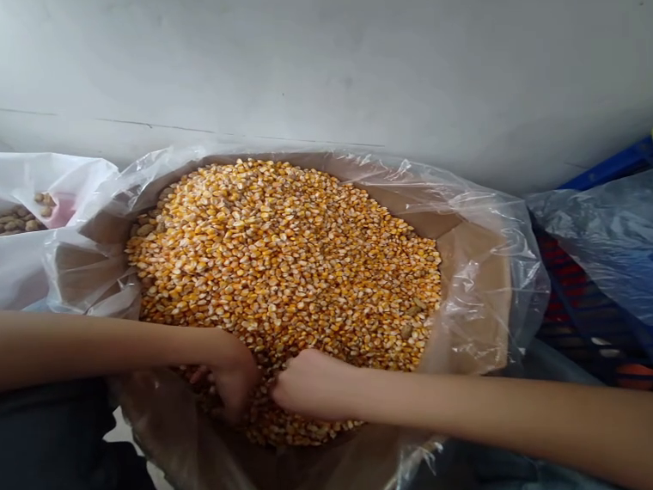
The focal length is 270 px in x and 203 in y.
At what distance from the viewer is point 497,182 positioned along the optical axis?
48.1 centimetres

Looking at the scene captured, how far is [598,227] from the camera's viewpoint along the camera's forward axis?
14.50 inches

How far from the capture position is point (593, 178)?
1.395ft

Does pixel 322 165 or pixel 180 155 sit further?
pixel 322 165

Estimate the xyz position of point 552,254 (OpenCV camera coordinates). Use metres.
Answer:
(0.341, 0.016, 0.481)

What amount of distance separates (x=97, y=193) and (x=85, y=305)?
0.534 ft

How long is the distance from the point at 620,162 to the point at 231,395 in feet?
1.860

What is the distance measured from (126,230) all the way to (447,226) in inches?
18.10

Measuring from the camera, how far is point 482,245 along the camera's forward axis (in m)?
0.365

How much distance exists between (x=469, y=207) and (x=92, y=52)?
0.517 meters

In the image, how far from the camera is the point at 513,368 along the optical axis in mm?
257

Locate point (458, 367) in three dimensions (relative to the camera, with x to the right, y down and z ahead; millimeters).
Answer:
(121, 154, 289)

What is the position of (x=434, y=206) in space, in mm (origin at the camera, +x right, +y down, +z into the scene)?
(147, -75, 407)

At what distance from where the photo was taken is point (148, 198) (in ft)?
0.964

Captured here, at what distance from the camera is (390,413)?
0.220 meters

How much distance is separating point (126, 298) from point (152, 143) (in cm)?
35.1

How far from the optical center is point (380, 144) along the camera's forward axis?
40.2 cm

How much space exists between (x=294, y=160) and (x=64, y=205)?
0.402m

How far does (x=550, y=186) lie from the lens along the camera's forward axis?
498 millimetres
